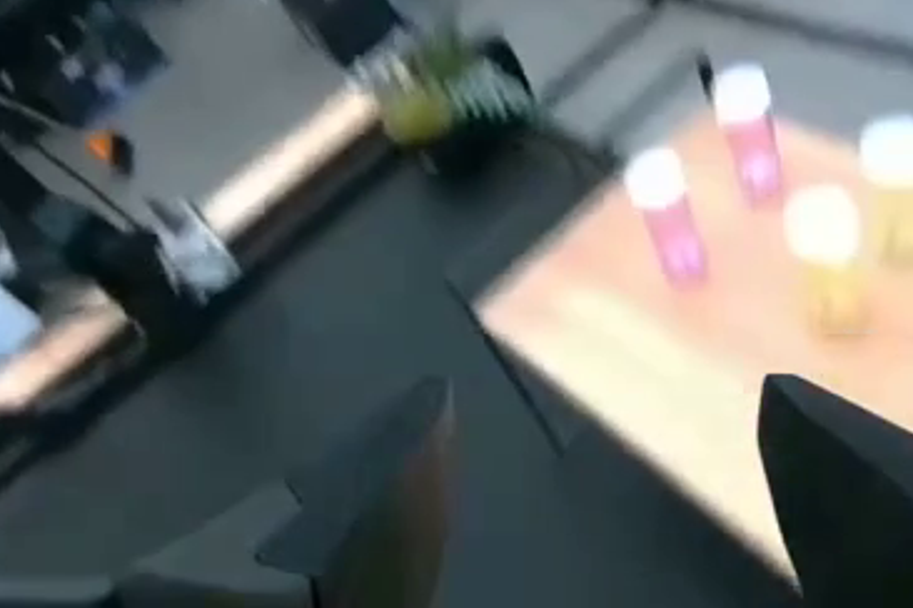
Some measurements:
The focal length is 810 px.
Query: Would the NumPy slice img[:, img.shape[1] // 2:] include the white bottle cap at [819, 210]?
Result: yes
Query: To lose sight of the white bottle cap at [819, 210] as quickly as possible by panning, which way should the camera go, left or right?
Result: left
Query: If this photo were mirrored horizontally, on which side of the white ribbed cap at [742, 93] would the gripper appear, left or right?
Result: right
